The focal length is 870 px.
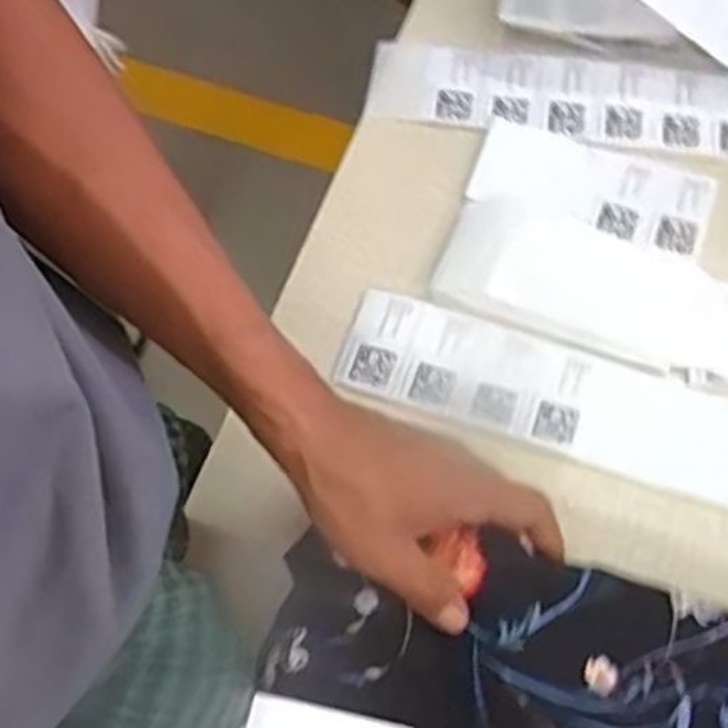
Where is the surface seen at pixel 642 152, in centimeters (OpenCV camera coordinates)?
(18.1, -13.4, 58.4)

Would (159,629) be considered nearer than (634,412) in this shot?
Yes

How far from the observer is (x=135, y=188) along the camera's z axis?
36.9cm

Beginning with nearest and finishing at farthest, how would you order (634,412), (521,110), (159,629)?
(159,629) → (634,412) → (521,110)

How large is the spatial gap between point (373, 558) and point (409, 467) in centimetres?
4.5

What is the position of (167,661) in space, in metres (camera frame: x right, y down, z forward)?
(-0.077, 0.118, 0.329)

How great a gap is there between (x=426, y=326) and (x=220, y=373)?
7.26 inches

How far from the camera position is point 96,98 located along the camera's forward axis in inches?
14.38

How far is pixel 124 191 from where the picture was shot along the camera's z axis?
14.39 inches

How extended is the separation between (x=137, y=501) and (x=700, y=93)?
0.470 m

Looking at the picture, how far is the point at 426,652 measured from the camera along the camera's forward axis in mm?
402

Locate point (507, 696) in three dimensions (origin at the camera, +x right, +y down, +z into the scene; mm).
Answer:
(66, 154, 383)

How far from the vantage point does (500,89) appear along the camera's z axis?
613 mm

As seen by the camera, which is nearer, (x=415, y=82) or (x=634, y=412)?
(x=634, y=412)

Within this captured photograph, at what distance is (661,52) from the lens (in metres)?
0.603

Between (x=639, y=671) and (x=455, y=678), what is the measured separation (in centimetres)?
8.5

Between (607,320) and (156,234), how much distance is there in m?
0.283

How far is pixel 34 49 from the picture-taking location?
1.170 ft

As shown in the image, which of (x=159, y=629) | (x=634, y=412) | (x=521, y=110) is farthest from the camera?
(x=521, y=110)

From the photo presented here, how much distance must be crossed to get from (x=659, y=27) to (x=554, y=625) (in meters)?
0.390

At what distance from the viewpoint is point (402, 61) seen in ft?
2.024

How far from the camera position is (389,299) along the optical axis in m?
0.543
